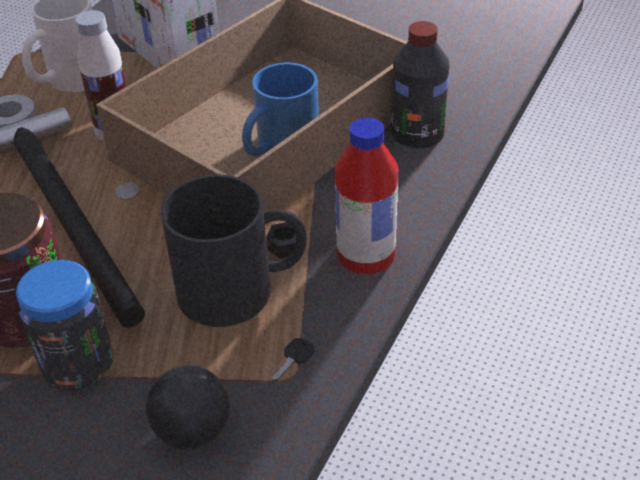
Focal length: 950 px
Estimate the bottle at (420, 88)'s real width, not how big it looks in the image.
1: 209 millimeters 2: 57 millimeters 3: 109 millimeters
2: 57 millimeters
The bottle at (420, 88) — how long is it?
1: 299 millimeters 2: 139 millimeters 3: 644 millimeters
2: 139 millimeters
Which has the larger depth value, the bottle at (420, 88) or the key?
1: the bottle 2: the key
1: the bottle
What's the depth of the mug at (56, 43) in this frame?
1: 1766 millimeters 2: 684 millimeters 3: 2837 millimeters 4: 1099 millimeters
4: 1099 millimeters
